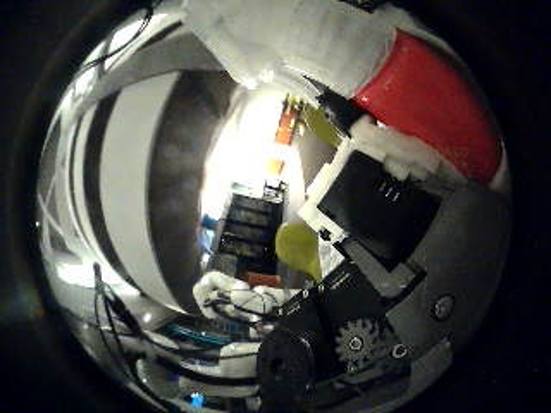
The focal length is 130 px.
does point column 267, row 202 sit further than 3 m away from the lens Yep.
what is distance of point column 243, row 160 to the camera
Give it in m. Roughly 4.75 m.
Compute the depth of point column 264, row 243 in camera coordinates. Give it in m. Roughly 3.96 m.
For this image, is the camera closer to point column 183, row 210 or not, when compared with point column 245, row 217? Yep.
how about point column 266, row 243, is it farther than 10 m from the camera Nope.
